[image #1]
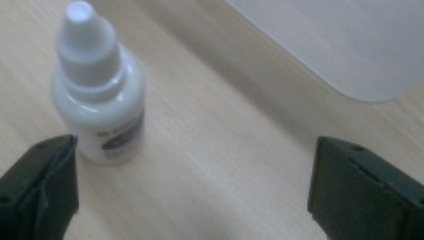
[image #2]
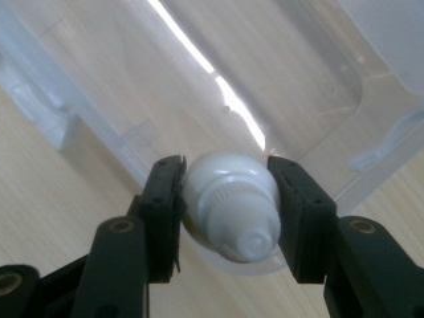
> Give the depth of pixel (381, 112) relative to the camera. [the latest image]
25.7 centimetres
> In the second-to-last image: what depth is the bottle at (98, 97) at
10.0 centimetres
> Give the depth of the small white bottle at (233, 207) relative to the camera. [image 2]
7.3 centimetres
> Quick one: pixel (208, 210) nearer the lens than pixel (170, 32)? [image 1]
yep
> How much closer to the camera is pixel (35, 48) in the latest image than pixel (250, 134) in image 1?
3.7 centimetres
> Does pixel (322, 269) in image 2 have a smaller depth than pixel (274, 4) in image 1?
yep
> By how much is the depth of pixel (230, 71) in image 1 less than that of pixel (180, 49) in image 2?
5.6 centimetres
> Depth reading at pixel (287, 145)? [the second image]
24.8 centimetres
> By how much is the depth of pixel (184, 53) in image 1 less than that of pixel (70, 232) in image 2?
5.1 centimetres
